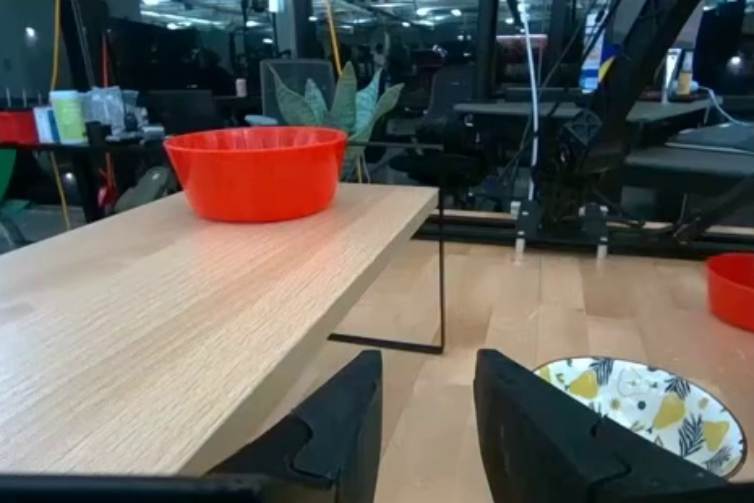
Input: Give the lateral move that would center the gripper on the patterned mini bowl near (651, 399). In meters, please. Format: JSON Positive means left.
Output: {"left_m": -0.165}
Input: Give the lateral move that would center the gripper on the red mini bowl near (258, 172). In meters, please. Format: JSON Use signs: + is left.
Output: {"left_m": 0.087}
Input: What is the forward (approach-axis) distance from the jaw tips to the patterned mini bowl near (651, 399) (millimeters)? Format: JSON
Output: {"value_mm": 201}
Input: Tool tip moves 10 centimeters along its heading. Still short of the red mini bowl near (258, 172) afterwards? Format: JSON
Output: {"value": true}
